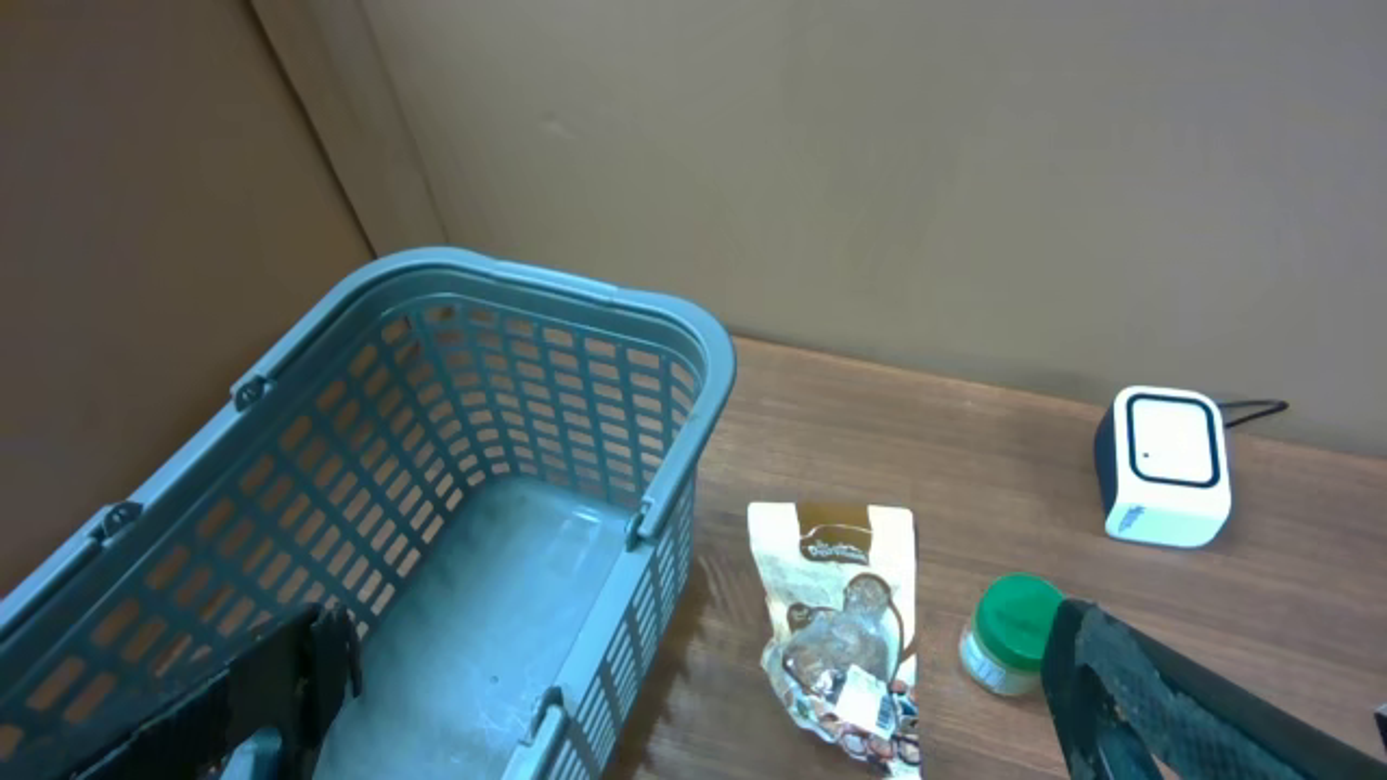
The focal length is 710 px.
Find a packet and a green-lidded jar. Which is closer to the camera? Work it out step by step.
Packet: pixel (831, 551), depth ≈ 60.9 cm
Green-lidded jar: pixel (1004, 640), depth ≈ 50.4 cm
Depths: 50.4 < 60.9
Answer: green-lidded jar
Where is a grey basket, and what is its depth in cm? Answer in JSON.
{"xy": [436, 475], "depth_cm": 62.7}
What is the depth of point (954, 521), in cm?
66.4
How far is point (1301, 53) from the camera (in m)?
0.48
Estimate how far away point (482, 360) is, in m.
0.58
